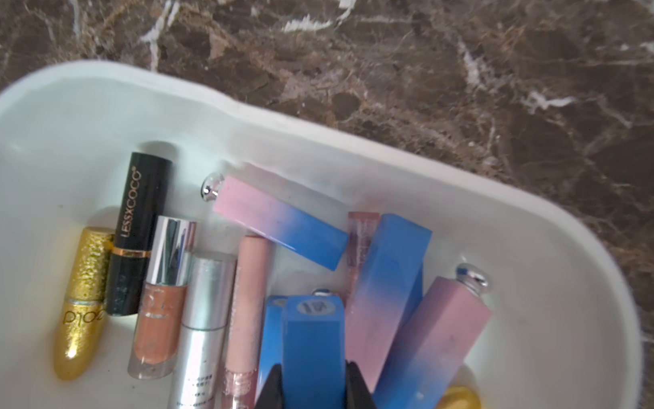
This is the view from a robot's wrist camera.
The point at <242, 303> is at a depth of 13.8 cm.
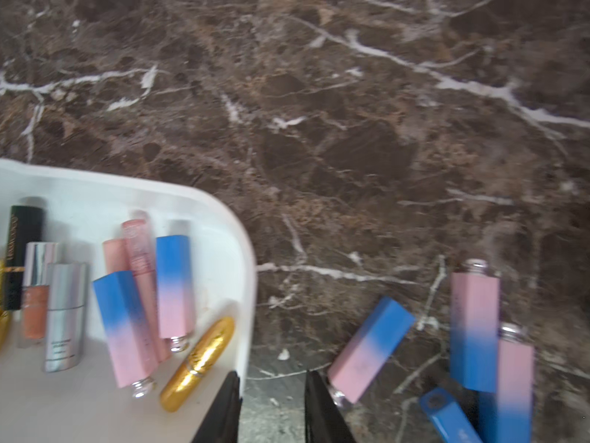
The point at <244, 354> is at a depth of 12.9 cm.
